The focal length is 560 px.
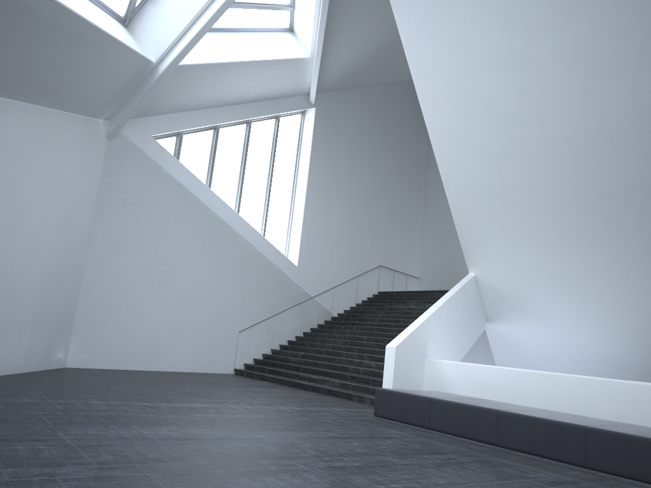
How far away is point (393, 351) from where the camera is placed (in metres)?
11.7

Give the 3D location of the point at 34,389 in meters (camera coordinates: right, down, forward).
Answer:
(-4.44, 2.22, 8.59)

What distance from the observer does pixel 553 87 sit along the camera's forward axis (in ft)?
34.1

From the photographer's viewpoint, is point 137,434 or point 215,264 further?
point 215,264

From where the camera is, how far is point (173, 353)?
15.3 meters

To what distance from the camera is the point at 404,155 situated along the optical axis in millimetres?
25388

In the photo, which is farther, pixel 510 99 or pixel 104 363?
pixel 104 363

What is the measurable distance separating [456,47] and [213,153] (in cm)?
853

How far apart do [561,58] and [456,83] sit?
8.60 feet

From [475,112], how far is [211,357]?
32.5 feet

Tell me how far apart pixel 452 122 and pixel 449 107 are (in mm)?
416

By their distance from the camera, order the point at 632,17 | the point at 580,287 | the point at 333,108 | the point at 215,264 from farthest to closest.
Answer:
the point at 333,108 → the point at 215,264 → the point at 580,287 → the point at 632,17

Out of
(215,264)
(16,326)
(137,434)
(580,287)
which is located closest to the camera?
(137,434)

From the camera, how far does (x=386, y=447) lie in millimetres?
6802

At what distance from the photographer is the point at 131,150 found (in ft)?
47.6

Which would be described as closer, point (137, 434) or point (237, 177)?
point (137, 434)

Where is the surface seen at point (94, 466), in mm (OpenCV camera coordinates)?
(-1830, 1760, 4466)

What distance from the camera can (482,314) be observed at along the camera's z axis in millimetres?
17697

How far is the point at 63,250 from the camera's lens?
12111mm

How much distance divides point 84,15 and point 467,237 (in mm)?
11017

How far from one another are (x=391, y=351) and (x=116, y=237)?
7399mm

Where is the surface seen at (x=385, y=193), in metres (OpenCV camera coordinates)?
(2.57, -2.16, 24.08)

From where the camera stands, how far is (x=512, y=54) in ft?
34.7
